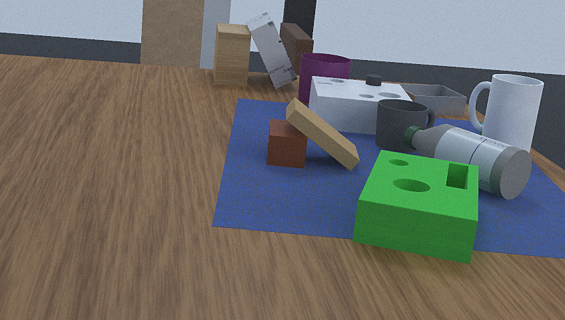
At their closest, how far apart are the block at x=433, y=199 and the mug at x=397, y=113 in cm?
15.3 cm
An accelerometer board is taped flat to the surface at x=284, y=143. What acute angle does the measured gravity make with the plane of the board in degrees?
0 deg
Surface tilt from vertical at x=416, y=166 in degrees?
90 deg
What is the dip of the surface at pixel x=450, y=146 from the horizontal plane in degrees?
62 deg
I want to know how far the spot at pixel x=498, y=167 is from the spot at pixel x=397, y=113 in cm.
19.2 cm
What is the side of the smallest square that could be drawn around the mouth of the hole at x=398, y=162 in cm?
2.3 cm
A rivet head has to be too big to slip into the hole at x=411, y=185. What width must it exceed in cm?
3.9 cm
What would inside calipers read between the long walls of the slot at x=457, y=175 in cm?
2.2 cm
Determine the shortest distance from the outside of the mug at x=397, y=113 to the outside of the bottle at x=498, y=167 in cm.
1.7 cm
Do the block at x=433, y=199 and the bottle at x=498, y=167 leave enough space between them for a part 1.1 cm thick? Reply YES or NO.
YES
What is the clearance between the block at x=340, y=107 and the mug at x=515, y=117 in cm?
8.3 cm
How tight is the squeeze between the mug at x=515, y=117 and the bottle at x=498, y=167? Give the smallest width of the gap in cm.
10.0 cm
